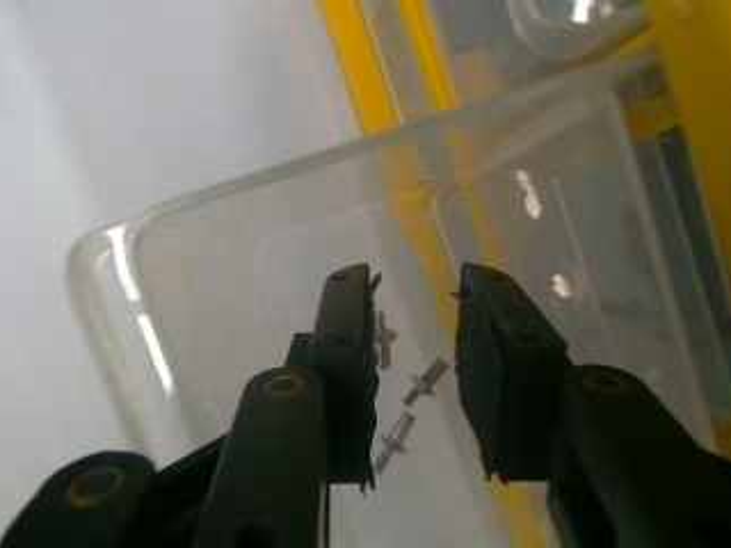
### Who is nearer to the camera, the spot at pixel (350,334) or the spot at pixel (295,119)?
spot at pixel (350,334)

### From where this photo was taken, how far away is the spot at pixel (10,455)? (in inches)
10.0

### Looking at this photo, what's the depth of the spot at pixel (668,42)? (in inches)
2.2

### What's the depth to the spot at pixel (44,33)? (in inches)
9.7

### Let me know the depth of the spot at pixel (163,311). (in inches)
10.1

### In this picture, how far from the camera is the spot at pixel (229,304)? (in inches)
10.2

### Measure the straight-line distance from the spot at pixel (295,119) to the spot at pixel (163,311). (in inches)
4.7

